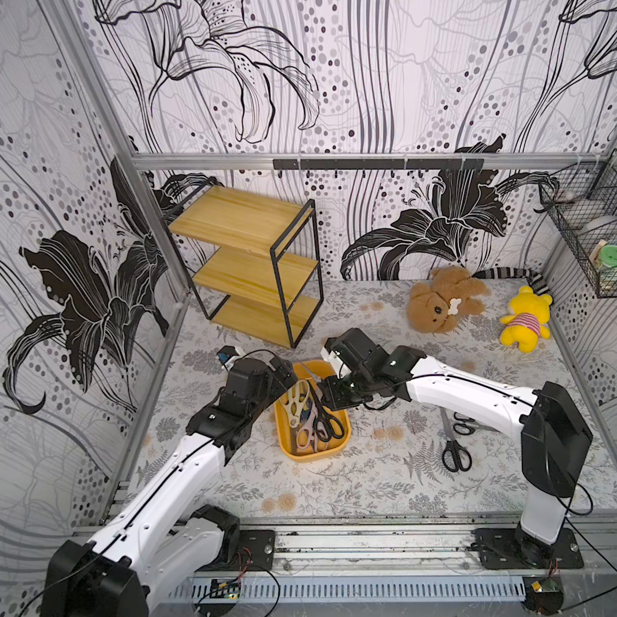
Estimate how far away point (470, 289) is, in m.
1.07
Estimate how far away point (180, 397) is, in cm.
98.4
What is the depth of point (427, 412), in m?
0.95
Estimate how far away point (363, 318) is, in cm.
114.5
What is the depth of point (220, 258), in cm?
106.6
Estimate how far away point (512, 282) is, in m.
1.24
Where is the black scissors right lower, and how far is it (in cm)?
(455, 456), 87.3 cm
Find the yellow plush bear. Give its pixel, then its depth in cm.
(530, 312), 105.1 cm
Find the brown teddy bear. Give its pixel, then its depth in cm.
(435, 307), 103.3 cm
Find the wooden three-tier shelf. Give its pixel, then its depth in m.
(246, 254), 0.813 m
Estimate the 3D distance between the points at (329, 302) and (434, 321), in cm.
33.1
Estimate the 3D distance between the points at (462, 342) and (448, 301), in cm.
12.9
